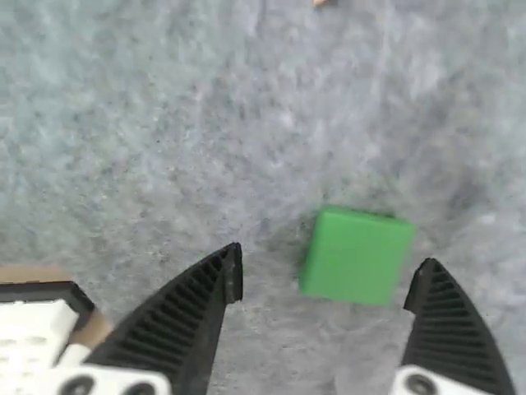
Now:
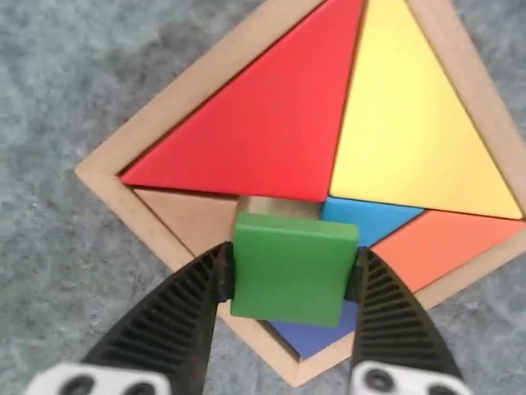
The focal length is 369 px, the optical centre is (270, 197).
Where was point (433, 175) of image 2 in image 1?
out of view
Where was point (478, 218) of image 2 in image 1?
out of view
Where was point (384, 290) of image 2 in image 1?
on the gripper
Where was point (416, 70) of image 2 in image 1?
out of view
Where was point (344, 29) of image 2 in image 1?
out of view
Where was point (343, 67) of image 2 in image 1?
out of view
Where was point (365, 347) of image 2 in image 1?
on the gripper
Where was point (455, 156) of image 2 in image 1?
out of view
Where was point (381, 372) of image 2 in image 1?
on the gripper
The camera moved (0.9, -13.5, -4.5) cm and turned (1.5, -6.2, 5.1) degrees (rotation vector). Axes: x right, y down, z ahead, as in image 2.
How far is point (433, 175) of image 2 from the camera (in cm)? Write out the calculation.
In image 1: out of view, so can't triangulate
Depth by eye ≈ 12.6 cm
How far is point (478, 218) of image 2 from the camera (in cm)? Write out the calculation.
In image 1: out of view, so can't triangulate
Depth by eye ≈ 13.3 cm
